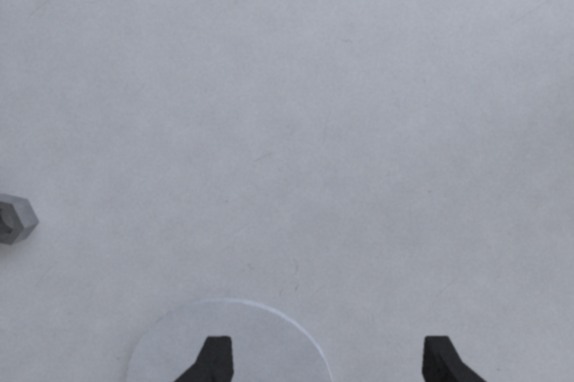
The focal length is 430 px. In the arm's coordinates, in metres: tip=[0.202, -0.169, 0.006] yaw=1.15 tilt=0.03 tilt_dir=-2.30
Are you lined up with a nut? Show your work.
Nut: pixel (20, 218)
Going straight down, the gripper lands at: (329, 280)
Gap right in the image: about -0.134 m
Gap up in the image: about 0.031 m
Image right, in the arm's axes = (cos(yaw), sin(yaw)) = (cos(1.15), sin(1.15)) = (0.408, 0.913)
Image up, in the arm's axes = (-sin(yaw), cos(yaw)) = (-0.913, 0.408)
Move = gap right * image right + gap up * image up = -0.134 * (0.408, 0.913) + 0.031 * (-0.913, 0.408) = (-0.083, -0.110) m
New position = tip + move = (0.202, -0.169) + (-0.083, -0.110) = (0.119, -0.279) m
Length of the move = sqrt((-0.083)^2 + (-0.110)^2) = 0.138 m
Lined up (within 0.02 m)? 0.138 >= 0.02, so no
